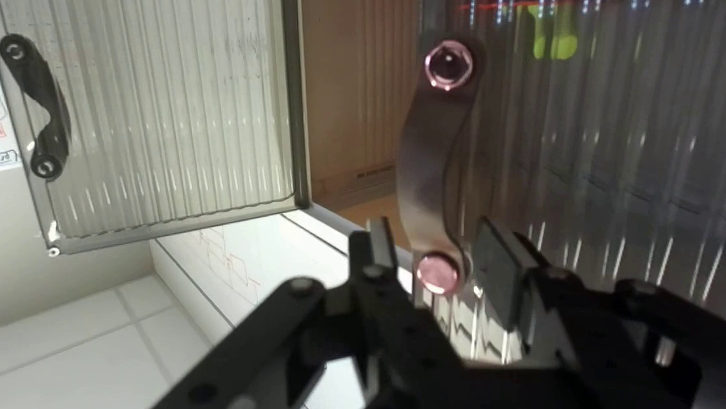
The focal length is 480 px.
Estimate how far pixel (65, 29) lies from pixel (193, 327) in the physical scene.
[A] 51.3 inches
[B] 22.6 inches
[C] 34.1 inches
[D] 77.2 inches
D
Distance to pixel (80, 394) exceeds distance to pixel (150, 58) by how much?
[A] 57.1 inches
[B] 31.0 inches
A
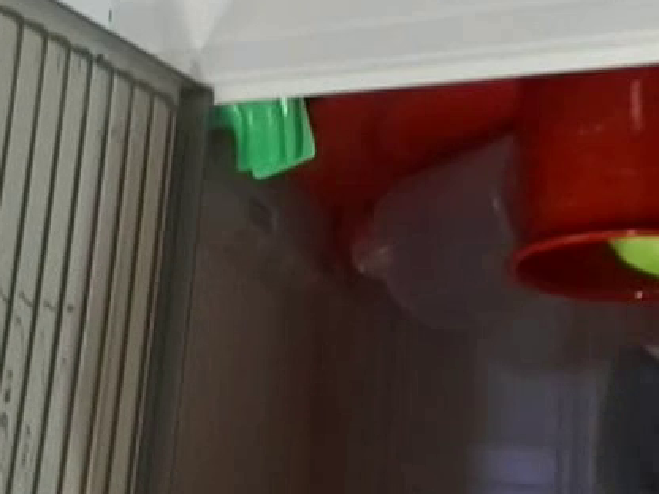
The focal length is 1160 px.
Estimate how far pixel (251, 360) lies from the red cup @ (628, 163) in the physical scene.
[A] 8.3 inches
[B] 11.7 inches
A
